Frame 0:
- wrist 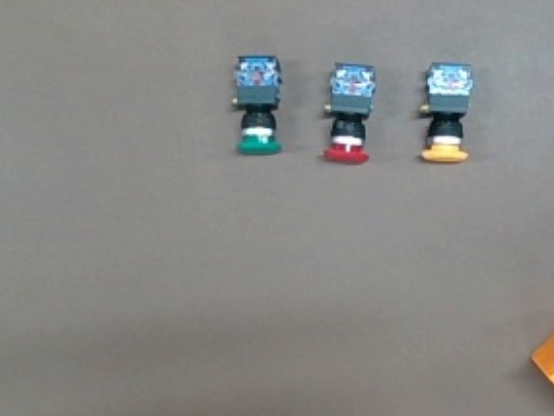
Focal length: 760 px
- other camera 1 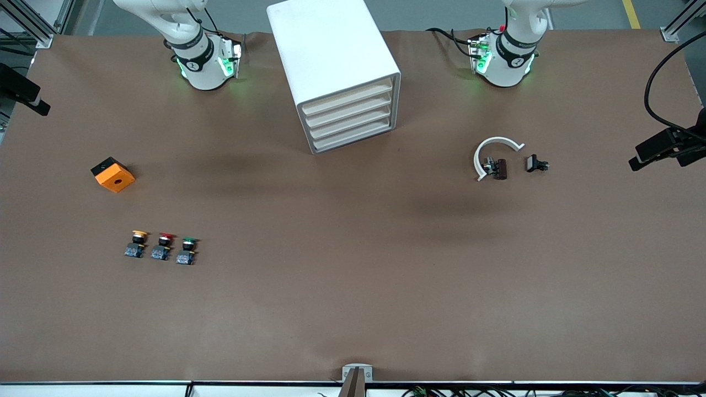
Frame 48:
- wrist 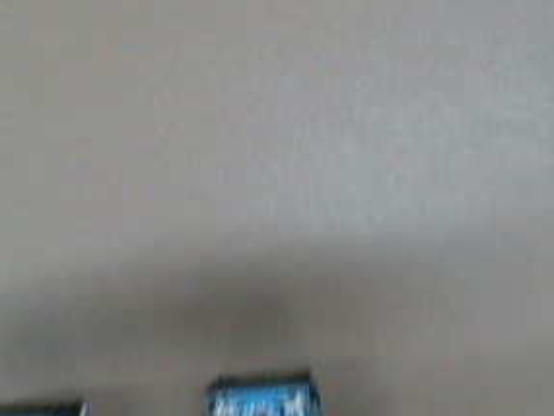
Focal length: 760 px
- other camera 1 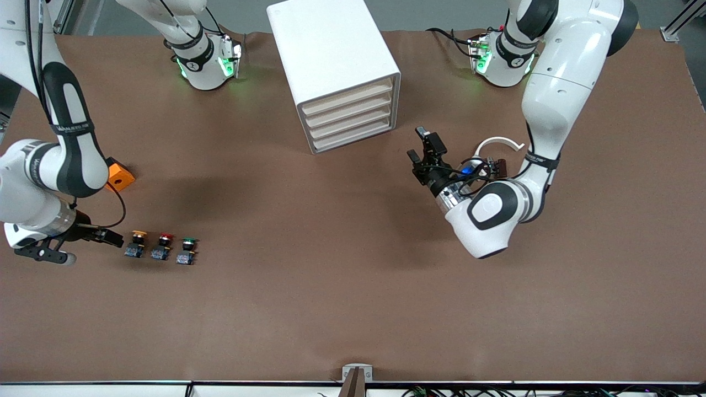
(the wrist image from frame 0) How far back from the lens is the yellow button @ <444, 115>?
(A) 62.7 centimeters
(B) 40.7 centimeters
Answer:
A
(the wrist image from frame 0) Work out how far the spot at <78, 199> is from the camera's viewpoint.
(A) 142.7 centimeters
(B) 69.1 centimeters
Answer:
B
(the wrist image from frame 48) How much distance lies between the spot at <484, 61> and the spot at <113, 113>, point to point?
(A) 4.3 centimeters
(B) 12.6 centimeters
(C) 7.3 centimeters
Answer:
B
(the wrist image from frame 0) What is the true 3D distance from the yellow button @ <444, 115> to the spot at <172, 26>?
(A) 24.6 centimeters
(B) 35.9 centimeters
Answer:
A
